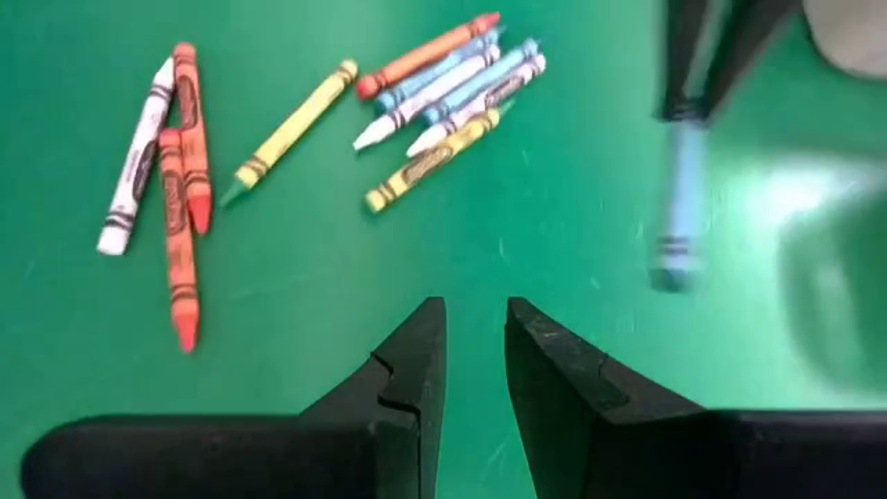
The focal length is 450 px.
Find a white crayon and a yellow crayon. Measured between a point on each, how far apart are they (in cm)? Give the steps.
White crayon: at (136, 158), depth: about 17.4 cm
Yellow crayon: at (291, 128), depth: about 19.2 cm
Difference in the image plane: about 5.8 cm
Depth difference = 19.2 - 17.4 = 1.8 cm
Straight-line distance = sqrt(difference in the image plane^2 + depth difference^2) = sqrt(5.8^2 + 1.8^2) = 6.1 cm
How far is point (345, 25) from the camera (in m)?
0.23
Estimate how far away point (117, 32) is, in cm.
20.3
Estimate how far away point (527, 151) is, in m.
0.21
